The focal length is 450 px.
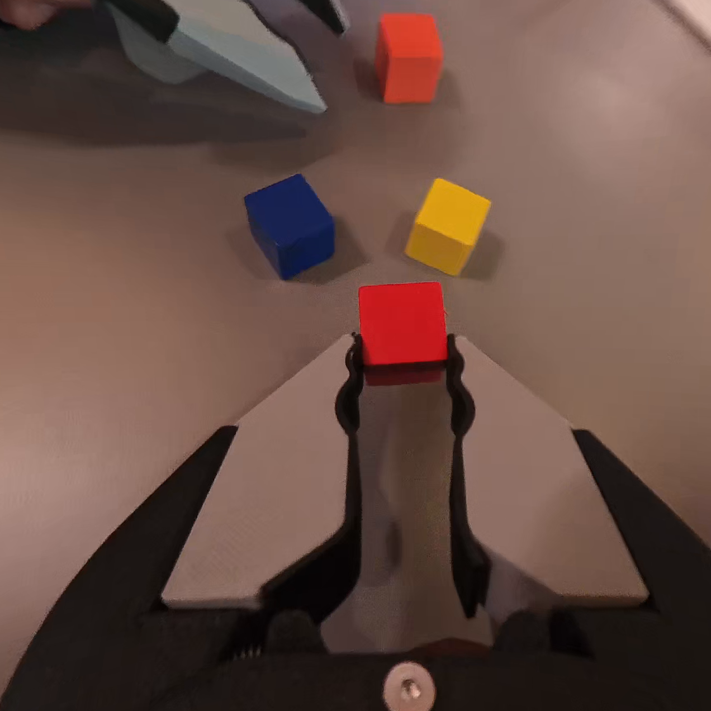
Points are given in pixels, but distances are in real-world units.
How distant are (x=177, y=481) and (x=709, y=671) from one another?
0.276ft

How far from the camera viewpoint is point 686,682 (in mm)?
47

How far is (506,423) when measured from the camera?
0.302 feet

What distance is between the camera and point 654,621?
0.05 metres

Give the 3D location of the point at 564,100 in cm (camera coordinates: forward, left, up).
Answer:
(24.7, -11.7, 14.1)

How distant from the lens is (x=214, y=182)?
0.694 ft

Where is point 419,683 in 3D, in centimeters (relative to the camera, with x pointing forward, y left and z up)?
(4.9, -0.7, -3.8)

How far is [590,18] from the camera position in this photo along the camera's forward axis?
0.27 metres

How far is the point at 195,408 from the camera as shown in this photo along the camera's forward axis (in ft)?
0.58

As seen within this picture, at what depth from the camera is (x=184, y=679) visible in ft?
0.18

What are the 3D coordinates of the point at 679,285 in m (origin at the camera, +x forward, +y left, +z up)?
(0.213, -0.165, 0.035)

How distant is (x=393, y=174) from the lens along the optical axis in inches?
8.71

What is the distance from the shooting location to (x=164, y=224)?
7.98 inches
